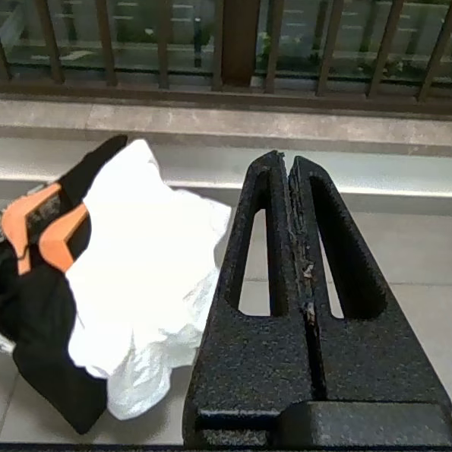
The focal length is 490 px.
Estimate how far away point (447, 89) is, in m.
1.228
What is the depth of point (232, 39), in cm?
110.9
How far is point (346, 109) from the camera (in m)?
1.208
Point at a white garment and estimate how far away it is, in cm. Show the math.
Position in the image: (143, 274)
Edge pixels: (110, 411), (163, 182)
Apparent size = sqrt((163 - 110)^2 + (411 - 182)^2) = 235 px
Actual size ≈ 37.9 cm
Distance from the camera = focal length * actual size / apparent size = 490 * 37.9 / 235 = 79.0 cm
